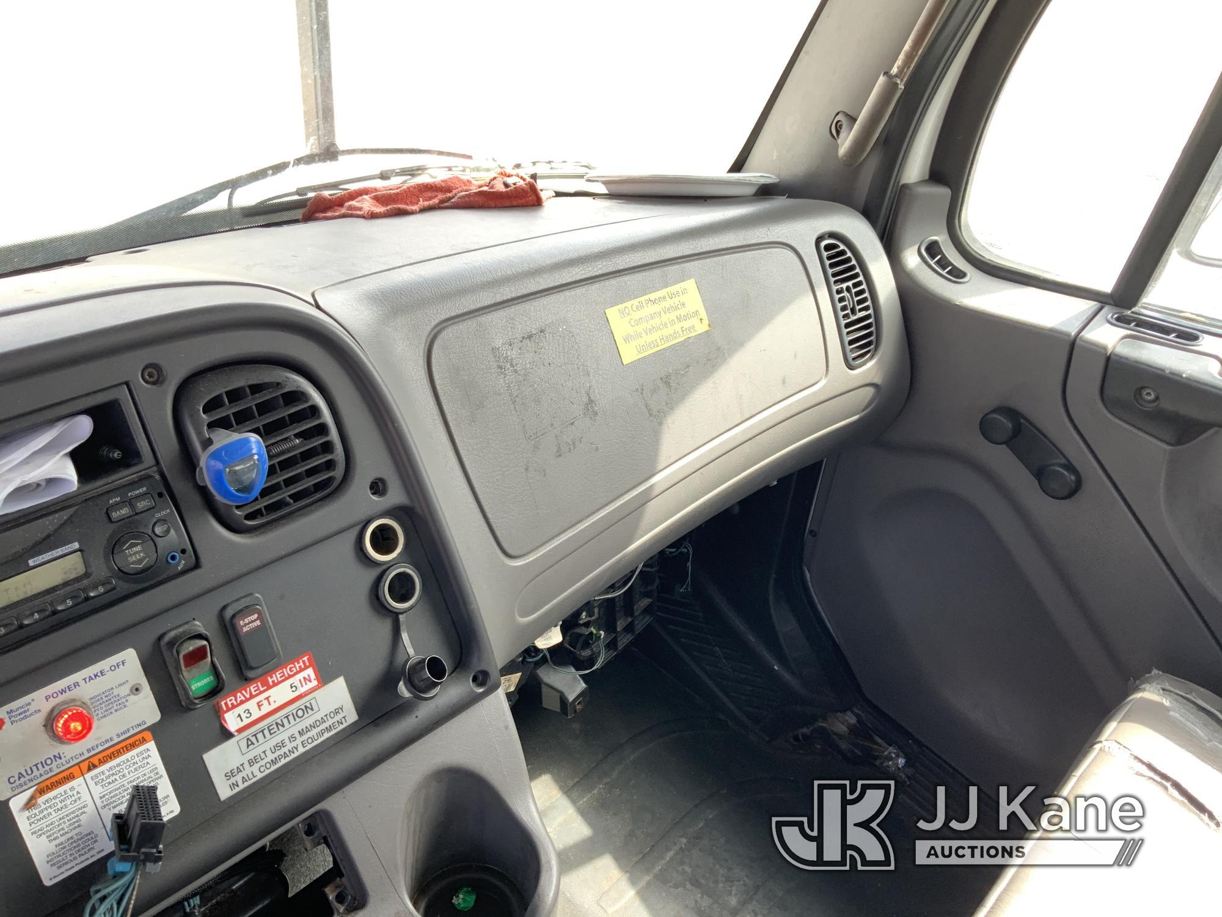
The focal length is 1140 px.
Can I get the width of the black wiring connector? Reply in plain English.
About 3.6 centimeters across.
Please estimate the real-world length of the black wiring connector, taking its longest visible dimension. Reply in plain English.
About 5.6 centimeters.
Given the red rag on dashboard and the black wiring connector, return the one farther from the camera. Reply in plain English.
The red rag on dashboard is farther.
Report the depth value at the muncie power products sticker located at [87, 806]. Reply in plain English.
The depth is 76.0 centimeters.
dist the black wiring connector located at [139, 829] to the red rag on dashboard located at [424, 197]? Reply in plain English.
Best guess: 74.9 centimeters.
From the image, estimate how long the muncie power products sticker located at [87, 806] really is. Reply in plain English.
Around 10.7 centimeters, longest side.
